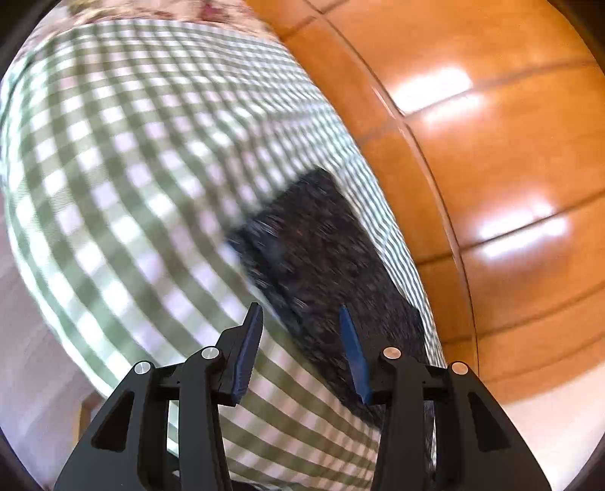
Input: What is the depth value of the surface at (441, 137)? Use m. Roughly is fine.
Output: 0.48 metres
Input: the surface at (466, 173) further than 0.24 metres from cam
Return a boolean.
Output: True
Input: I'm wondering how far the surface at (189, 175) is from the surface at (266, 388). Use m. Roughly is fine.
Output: 0.16 metres
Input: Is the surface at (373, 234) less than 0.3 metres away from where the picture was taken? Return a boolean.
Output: False
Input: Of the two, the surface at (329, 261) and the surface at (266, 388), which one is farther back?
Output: The surface at (329, 261)
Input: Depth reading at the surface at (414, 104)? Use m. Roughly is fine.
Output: 0.46 metres
